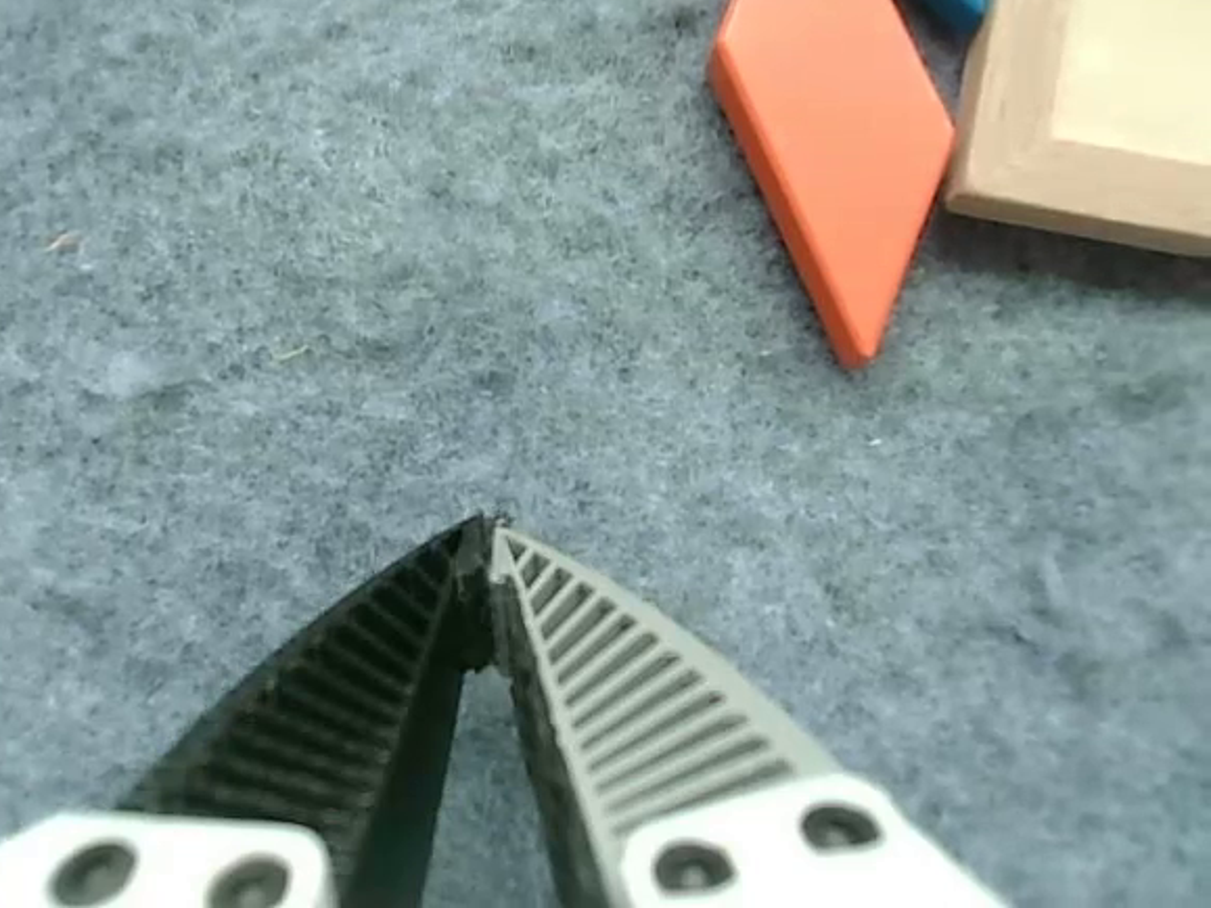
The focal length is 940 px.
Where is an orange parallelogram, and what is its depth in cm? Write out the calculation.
Position in the image: (835, 103)
Endpoints: (749, 165), (930, 82)
Apparent size = sqrt((930 - 749)^2 + (165 - 82)^2) = 199 px
Actual size ≈ 2.6 cm
Depth = focal length * actual size / apparent size = 940 * 2.6 / 199 = 12.3 cm
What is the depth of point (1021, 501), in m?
0.129
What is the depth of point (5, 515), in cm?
14.1
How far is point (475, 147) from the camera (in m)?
0.139
